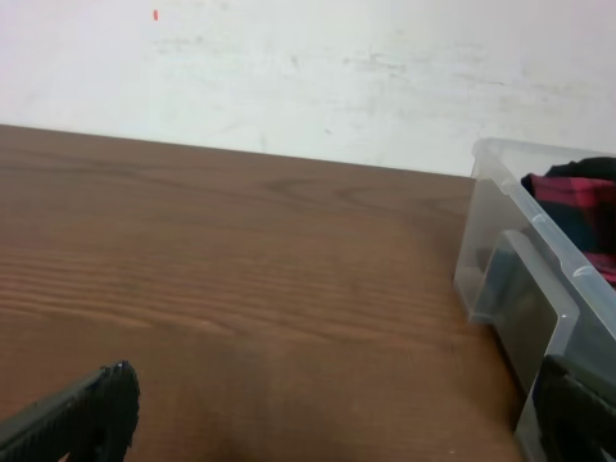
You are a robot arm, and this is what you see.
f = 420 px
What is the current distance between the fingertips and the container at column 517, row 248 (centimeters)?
23.0 cm
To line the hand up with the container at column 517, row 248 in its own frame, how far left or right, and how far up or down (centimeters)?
right 13.0 cm; down 6.2 cm
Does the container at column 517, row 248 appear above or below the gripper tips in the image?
above
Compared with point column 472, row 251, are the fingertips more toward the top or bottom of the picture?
bottom
